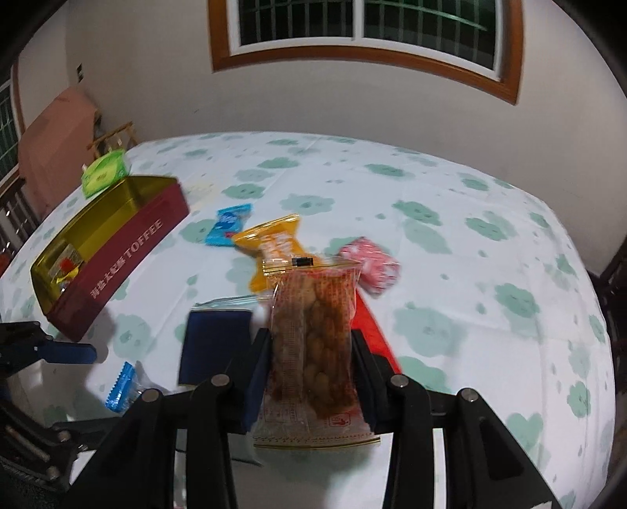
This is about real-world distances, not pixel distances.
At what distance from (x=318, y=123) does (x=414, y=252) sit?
1067 millimetres

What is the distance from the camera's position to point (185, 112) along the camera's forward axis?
1141mm

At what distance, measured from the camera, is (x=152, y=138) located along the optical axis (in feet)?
4.376

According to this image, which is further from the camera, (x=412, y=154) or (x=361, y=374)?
(x=412, y=154)

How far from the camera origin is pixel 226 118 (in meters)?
1.123

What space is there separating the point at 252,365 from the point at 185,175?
1.351 feet

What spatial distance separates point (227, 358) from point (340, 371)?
0.086m

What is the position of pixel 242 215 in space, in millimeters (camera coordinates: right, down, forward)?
(-72, -60, 249)

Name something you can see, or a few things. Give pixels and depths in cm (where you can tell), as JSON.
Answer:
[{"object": "red toffee tin", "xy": [125, 255], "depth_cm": 20.9}, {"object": "pink packet", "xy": [372, 262], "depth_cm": 19.1}, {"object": "green pack", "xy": [104, 172]}, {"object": "red packet", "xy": [368, 333]}]

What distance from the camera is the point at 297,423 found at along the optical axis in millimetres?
90

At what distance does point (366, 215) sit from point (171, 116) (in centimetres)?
165.2

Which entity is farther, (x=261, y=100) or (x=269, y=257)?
(x=261, y=100)

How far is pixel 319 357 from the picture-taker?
3.87 inches

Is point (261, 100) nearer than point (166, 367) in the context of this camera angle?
No

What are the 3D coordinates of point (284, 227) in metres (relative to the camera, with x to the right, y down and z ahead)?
(-0.022, -0.039, 0.214)

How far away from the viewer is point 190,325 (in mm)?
163

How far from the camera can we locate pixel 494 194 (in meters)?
0.335

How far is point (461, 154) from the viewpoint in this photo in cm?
88.4
